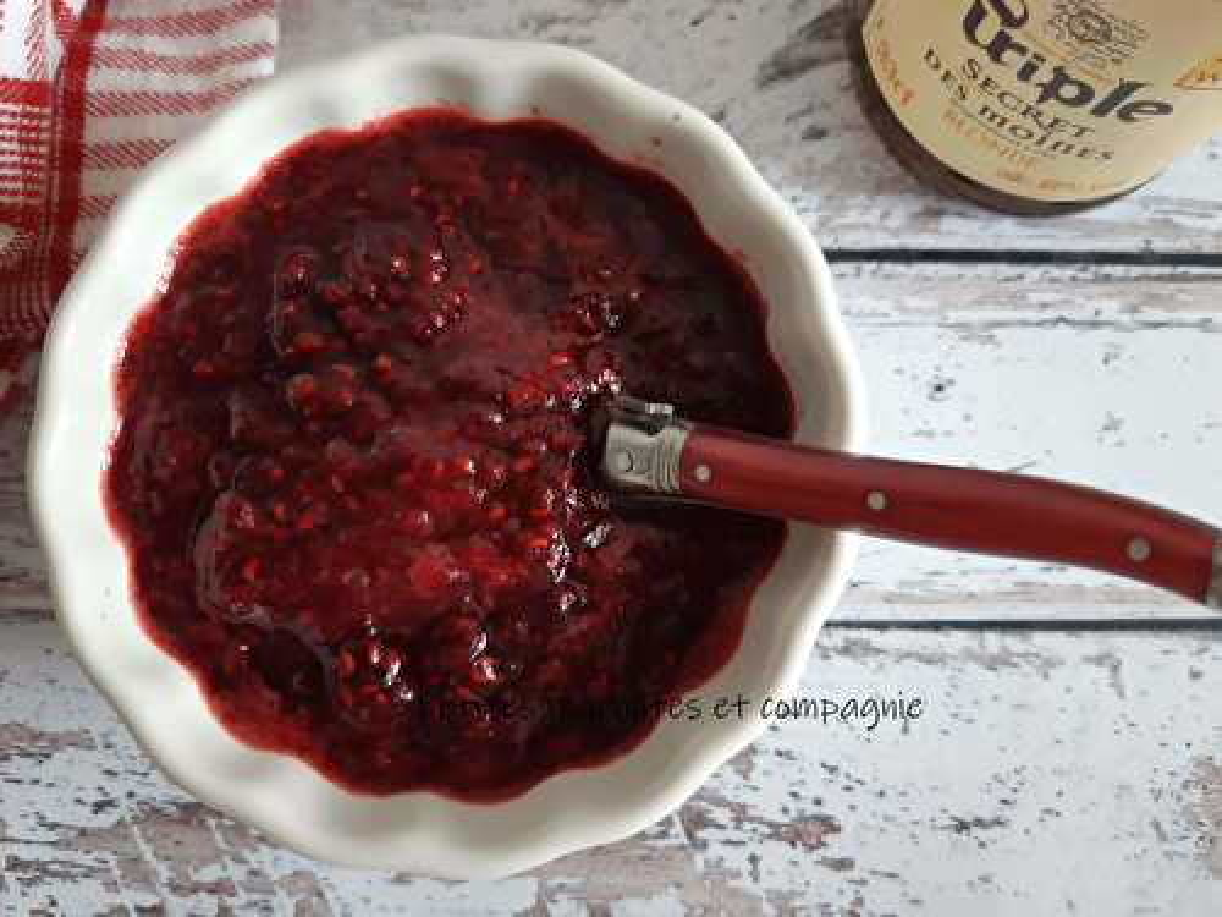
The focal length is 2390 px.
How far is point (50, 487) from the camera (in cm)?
42.0
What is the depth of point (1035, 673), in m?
0.493
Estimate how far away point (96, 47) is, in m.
0.474
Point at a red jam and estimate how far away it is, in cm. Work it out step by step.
Pixel: (438, 453)
Edge pixels: (384, 791), (487, 125)
Size in pixels = sqrt((487 - 384)^2 + (791 - 125)^2) = 674 px
True size ≈ 11.8 cm
Distance = focal length * true size / size in pixels = 2390 * 11.8 / 674 = 41.8 cm
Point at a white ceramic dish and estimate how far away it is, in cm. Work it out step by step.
Pixel: (89, 434)
Edge pixels: (272, 830), (587, 59)
Size in pixels = sqrt((587 - 272)^2 + (830 - 59)^2) = 833 px
True size ≈ 14.9 cm
Distance = focal length * true size / size in pixels = 2390 * 14.9 / 833 = 42.8 cm
